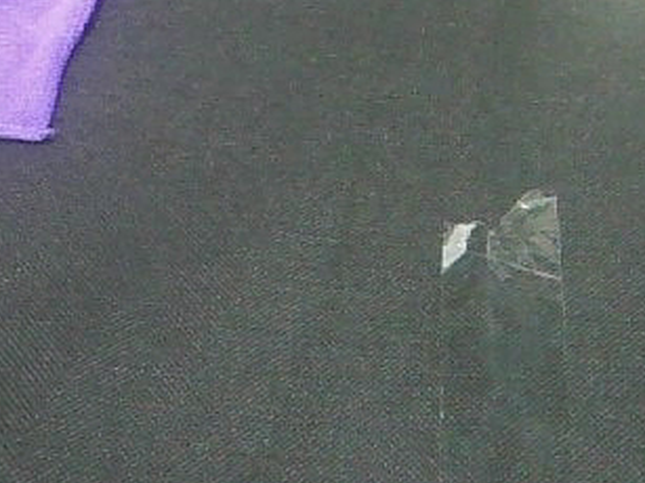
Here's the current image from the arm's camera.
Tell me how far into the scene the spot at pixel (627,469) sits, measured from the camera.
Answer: ~338mm
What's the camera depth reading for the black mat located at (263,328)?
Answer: ~364mm
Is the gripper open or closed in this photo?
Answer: The state of the gripper cannot be determined, as no gripper jaws are clearly visible.
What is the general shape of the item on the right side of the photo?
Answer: A long, straight-sided strip
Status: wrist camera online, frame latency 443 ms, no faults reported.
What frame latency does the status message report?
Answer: 443 ms
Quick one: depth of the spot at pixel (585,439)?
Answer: ~343mm
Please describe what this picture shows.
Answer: The picture shows a dark, textured surface with part of a purple cloth at the upper left and a clear, plastic-like strip with a crumpled end at the right.
